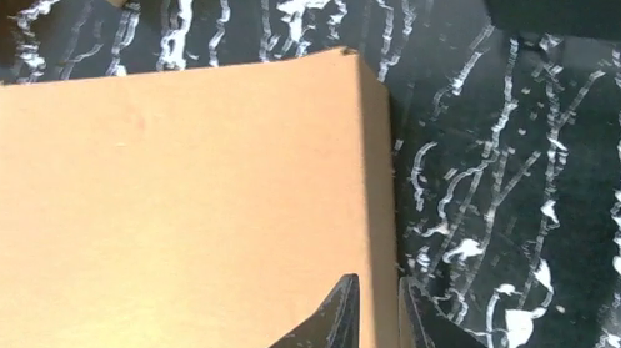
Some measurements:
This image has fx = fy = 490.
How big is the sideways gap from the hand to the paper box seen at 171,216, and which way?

left by 0.099 m

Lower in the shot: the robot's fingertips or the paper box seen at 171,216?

the robot's fingertips

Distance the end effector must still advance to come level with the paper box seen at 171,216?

0.072 m

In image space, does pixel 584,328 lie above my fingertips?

no

